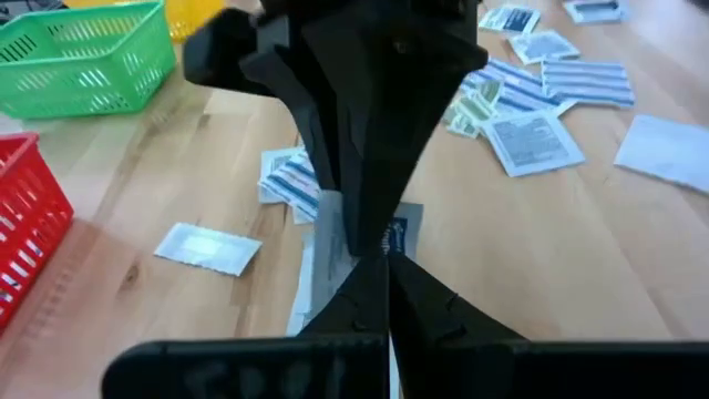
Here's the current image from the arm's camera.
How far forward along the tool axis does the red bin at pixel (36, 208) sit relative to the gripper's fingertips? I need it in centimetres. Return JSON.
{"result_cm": 8.9}
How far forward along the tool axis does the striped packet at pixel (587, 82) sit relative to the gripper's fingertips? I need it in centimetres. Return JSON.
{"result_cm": 18.5}
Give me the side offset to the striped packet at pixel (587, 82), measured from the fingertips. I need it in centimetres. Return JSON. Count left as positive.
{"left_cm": -16.1}
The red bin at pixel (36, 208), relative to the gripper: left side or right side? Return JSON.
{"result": "left"}
